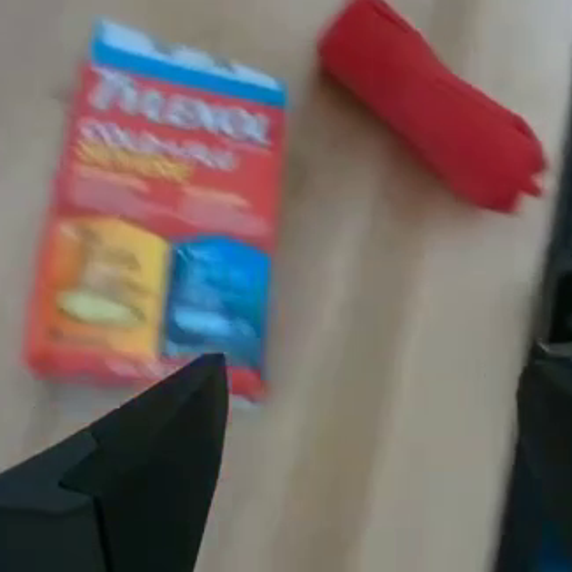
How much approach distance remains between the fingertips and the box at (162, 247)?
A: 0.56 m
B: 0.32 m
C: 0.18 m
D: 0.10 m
D
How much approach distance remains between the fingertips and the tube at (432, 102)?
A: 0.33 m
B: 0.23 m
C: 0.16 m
C
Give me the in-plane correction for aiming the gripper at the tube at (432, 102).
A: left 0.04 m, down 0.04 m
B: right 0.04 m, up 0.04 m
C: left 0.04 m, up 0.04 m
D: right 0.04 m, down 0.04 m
B
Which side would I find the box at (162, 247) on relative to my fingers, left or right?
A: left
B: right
A
